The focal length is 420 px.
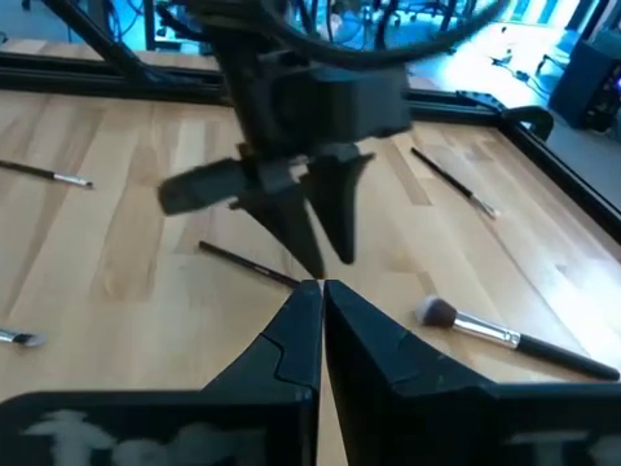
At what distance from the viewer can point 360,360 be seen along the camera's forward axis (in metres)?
0.074

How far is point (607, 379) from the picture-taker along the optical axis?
305mm

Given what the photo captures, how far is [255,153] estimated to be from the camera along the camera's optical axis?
24.5 cm

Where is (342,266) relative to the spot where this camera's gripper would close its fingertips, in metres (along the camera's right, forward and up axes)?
(0.021, 0.240, -0.009)

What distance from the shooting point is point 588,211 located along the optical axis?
0.480 m

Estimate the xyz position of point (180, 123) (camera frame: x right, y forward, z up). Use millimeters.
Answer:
(-153, 486, 128)

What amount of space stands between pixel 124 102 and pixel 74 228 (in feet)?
0.789

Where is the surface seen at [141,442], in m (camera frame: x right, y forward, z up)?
(-0.014, 0.034, -0.017)

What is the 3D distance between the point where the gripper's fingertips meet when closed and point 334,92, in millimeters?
126

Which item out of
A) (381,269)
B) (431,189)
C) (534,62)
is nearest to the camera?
(381,269)

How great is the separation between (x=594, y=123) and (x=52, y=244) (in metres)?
3.577

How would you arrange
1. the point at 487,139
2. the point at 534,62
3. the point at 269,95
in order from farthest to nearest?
the point at 534,62, the point at 487,139, the point at 269,95

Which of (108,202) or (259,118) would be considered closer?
(259,118)

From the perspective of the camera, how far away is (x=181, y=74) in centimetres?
54.7

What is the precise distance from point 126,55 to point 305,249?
1.218ft

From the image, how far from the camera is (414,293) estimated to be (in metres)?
0.340

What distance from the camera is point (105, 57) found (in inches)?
19.00

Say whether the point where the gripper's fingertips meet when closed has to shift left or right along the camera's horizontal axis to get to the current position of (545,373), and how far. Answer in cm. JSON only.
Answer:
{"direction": "right", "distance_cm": 15.8}

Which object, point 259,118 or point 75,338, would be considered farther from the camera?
point 75,338

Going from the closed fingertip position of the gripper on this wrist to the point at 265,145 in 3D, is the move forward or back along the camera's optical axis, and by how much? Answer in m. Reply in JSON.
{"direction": "forward", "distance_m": 0.129}

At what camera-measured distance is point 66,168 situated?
0.387 m

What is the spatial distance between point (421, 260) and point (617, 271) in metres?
0.195

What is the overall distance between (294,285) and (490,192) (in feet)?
0.919

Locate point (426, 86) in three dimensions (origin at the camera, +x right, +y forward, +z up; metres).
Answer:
(0.183, 0.677, 0.233)

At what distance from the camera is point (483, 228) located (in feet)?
1.393

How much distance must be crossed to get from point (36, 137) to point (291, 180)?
0.318 metres

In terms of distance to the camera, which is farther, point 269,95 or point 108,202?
point 108,202
